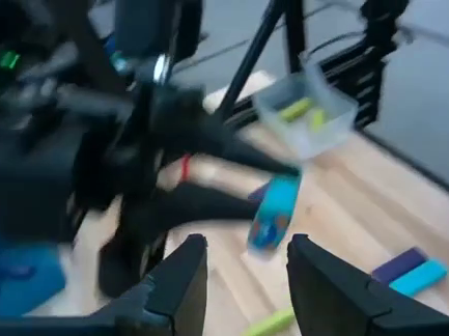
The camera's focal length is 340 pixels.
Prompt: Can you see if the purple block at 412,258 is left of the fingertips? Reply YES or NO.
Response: NO

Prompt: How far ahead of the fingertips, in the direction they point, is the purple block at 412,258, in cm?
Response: around 29 cm

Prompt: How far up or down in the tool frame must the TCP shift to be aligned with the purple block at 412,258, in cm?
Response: 18 cm down

